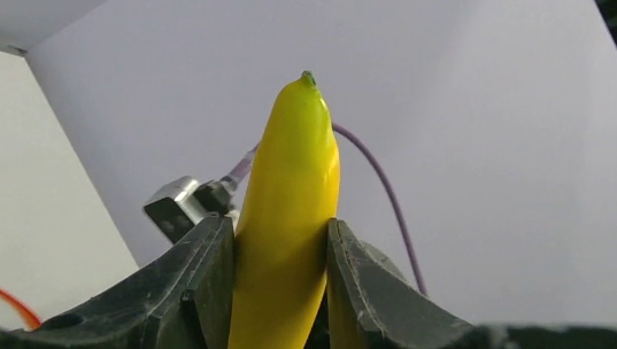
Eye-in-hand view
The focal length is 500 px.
Question: Give me the depth of the spot at pixel <347, 84>. (in cm) Leave out the unit.
Answer: 87.1

Question: Give me the depth of the banana @ <293, 177>. (in cm) Leave out the unit.
Answer: 13.6

Question: Give me the depth of the spot at pixel <163, 305>. (in cm) Leave out the unit.
Answer: 7.8

Question: Give me the depth of the spot at pixel <182, 26>. (in cm) Leave out the unit.
Answer: 87.5

Question: Give me the depth of the spot at pixel <401, 28>. (in cm) Leave out the unit.
Answer: 86.9

Question: Give me the depth of the spot at pixel <91, 175>. (in cm) Leave out the unit.
Answer: 87.5

